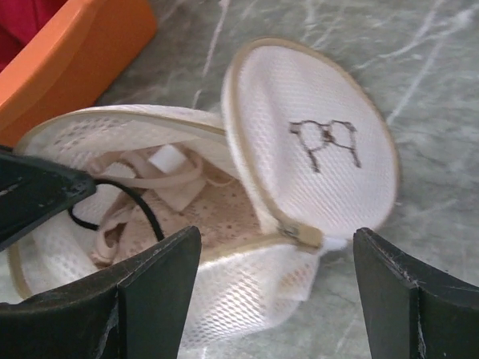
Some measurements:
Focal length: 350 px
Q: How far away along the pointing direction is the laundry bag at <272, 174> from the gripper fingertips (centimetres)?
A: 5.6 centimetres.
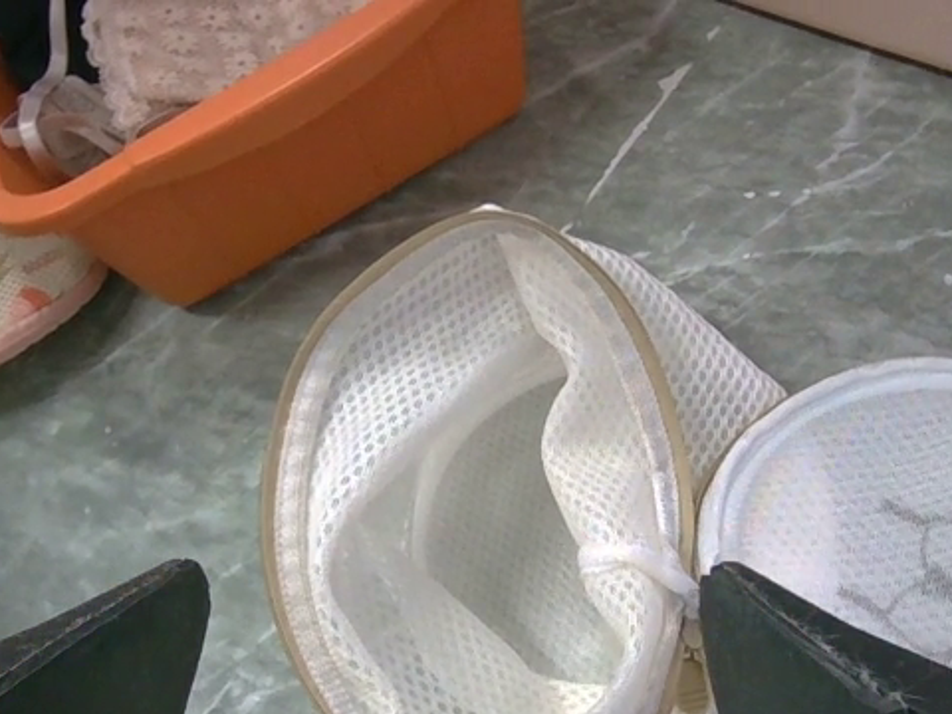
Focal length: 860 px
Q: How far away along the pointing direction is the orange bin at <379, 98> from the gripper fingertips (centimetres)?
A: 29.0 centimetres.
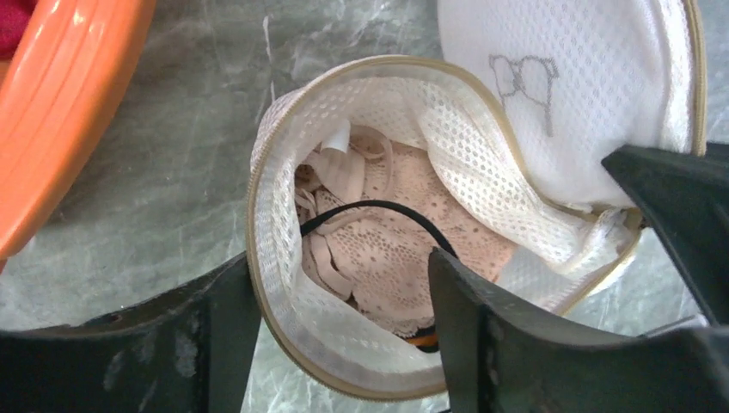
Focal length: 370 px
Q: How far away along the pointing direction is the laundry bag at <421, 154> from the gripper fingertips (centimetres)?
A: 7.2 centimetres.
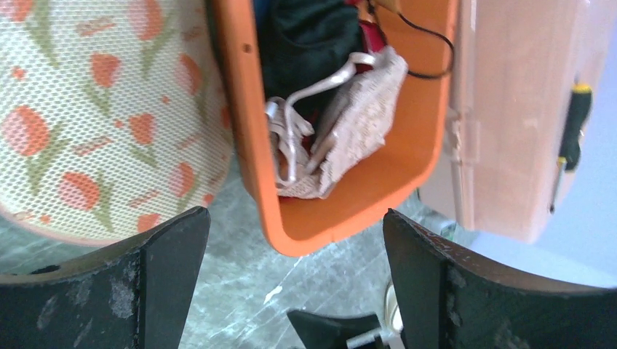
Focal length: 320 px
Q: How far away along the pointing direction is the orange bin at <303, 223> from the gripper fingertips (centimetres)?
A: 8.2 centimetres.
